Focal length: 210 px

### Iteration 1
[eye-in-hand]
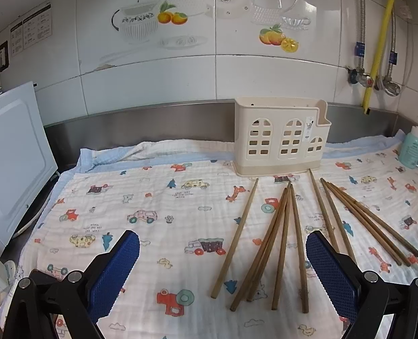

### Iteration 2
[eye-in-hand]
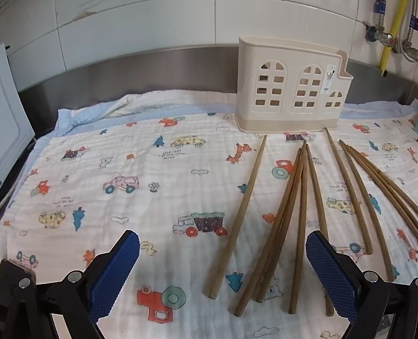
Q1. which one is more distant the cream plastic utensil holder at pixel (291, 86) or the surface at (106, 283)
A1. the cream plastic utensil holder at pixel (291, 86)

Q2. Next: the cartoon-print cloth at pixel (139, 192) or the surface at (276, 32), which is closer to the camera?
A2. the cartoon-print cloth at pixel (139, 192)

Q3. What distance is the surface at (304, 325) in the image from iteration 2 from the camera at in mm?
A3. 124 mm

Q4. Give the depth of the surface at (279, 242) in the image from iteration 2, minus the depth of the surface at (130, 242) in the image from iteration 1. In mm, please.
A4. 86 mm

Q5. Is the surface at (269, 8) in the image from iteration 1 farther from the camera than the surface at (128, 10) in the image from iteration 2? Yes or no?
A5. yes

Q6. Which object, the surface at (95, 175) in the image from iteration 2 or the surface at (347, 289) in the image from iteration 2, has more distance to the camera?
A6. the surface at (95, 175) in the image from iteration 2

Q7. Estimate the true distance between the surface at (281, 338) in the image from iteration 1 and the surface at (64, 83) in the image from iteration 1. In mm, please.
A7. 644 mm

